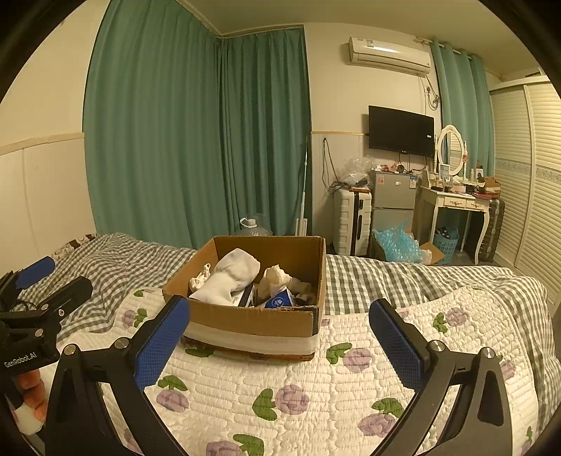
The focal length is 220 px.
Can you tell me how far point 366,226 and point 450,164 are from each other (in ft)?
4.01

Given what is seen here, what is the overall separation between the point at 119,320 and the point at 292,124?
209.9 centimetres

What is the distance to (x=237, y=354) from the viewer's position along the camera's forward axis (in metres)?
0.29

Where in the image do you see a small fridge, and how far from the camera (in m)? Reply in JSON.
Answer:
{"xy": [392, 200], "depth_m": 1.607}

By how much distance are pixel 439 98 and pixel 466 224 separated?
1.40 m

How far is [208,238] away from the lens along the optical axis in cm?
189.8

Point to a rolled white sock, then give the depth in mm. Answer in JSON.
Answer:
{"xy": [231, 276], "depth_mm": 318}

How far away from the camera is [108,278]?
0.40 metres

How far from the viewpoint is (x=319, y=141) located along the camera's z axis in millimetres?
1910

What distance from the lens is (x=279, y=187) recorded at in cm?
215.6

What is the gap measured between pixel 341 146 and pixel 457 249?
1.72 meters

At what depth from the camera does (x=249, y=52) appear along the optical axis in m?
1.69

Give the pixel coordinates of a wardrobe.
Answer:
(526, 175)

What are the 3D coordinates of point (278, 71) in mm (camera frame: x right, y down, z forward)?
(-19, -1688, 1750)

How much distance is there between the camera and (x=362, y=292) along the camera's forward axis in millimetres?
403

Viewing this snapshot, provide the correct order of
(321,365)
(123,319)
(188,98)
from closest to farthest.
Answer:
(321,365)
(123,319)
(188,98)

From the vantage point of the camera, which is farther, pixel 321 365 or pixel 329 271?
pixel 329 271

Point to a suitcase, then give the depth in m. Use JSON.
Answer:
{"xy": [352, 224], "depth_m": 1.710}

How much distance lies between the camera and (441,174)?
162.3 centimetres

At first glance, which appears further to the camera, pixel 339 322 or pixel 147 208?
pixel 147 208

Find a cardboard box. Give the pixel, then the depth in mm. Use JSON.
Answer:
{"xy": [252, 321], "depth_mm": 242}

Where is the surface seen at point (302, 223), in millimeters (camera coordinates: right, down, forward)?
(219, -119, 2084)

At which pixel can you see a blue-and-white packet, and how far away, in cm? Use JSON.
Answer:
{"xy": [278, 301], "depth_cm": 33.0}
